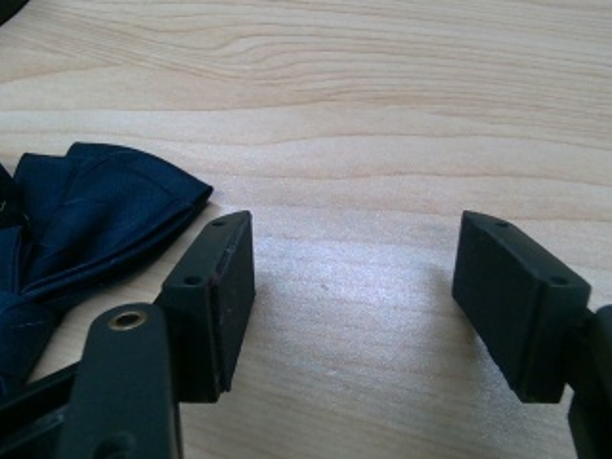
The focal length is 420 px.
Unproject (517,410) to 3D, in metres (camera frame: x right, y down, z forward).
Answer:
(0.049, 0.042, 0.095)

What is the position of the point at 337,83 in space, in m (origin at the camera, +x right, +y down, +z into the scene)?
(0.011, -0.052, 0.147)

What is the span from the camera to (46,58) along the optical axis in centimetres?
15.7

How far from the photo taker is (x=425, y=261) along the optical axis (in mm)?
113

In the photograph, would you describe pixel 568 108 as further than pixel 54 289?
Yes

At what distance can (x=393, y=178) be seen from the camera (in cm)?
12.7

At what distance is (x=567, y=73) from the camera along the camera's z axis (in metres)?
0.147

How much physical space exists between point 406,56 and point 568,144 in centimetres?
6.4

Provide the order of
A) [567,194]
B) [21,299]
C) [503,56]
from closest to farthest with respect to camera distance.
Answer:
[21,299], [567,194], [503,56]

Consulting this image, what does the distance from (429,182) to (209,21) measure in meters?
0.109

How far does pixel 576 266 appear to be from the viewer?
11.1cm

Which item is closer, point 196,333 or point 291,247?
point 196,333

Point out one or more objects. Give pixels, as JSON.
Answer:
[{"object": "bow tie", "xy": [60, 230]}]

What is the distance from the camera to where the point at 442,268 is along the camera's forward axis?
11.2 centimetres

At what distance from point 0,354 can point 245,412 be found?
5.4 cm

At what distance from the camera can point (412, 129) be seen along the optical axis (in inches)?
5.35

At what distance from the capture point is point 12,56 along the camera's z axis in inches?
6.23

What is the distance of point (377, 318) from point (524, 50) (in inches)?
4.76
